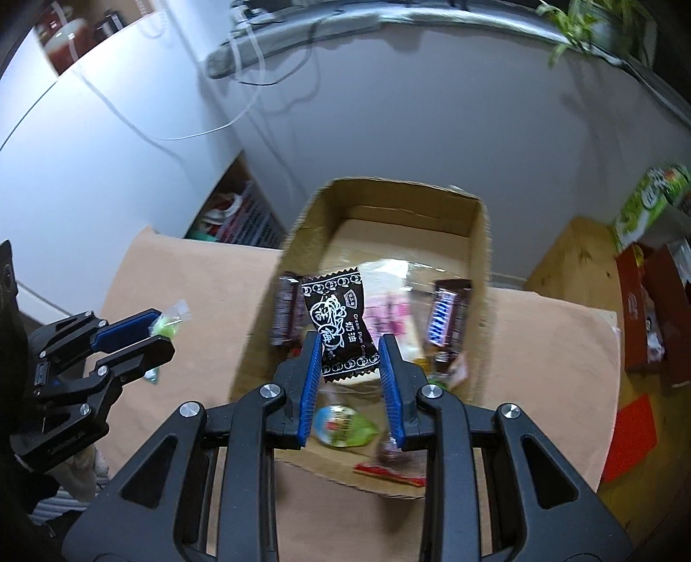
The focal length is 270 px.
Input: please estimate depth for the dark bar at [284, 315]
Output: 212 millimetres.
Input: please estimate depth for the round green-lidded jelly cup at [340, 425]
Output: 186 millimetres.
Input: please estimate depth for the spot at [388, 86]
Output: 421 millimetres.
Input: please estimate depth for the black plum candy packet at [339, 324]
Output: 118 millimetres.
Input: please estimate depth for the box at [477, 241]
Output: 224 millimetres.
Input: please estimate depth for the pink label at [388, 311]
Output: 210 millimetres.
